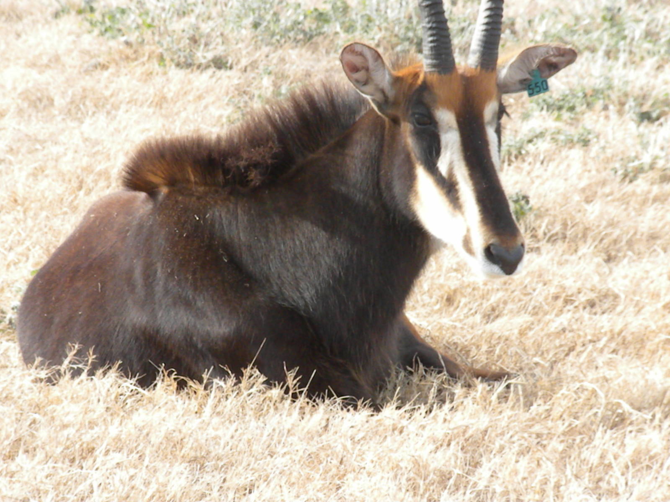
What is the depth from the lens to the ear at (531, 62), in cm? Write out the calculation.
Opposite edges: (498, 90), (575, 51)
Real span across the line of sight ≈ 16.7 cm
Span in the image = √((575 − 498)² + (90 − 51)²) = 86 px
Focal length ≈ 4620 px
Depth = focal length × real span ÷ span in the image = 4620 × 16.7 ÷ 86 = 897.1 cm
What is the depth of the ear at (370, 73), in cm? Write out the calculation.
Opposite edges: (348, 44), (388, 111)
Real span across the line of sight ≈ 14.8 cm
Span in the image = √((388 − 348)² + (111 − 44)²) = 78 px
Depth = focal length × real span ÷ span in the image = 4620 × 14.8 ÷ 78 = 876.6 cm
